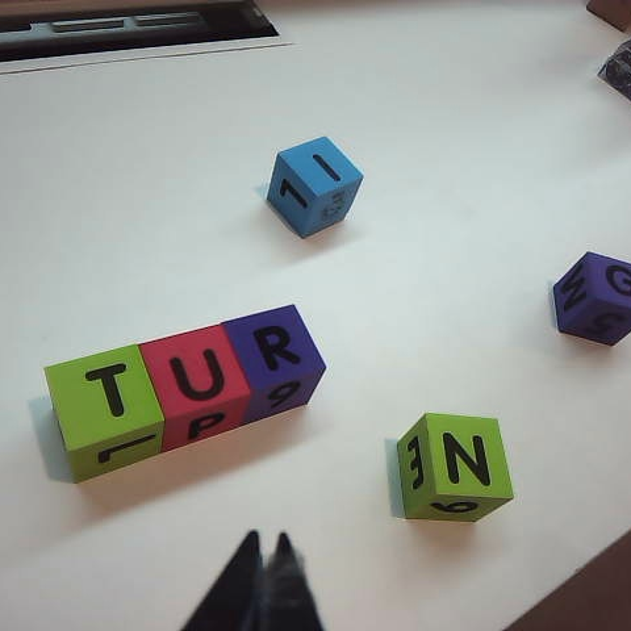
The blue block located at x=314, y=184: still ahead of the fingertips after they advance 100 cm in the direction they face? no
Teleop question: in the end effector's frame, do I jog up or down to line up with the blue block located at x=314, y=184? down
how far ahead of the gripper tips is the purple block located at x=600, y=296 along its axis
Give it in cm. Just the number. 35.6
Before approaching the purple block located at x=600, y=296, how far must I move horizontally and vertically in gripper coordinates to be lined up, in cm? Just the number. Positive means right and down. +22.2, +13.4
